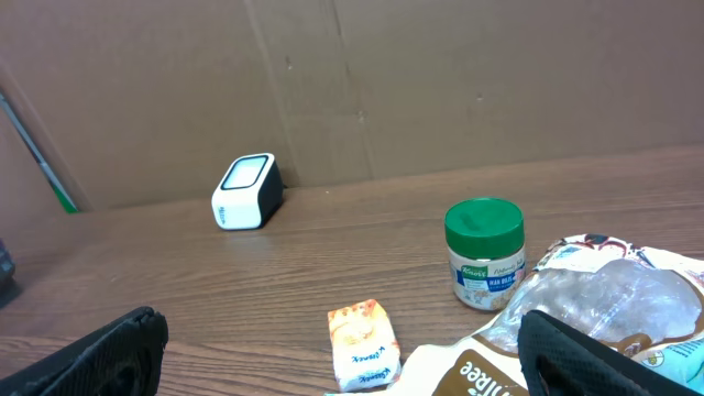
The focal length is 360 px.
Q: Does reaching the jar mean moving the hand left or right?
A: right
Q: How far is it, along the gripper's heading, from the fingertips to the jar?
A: 0.176 m
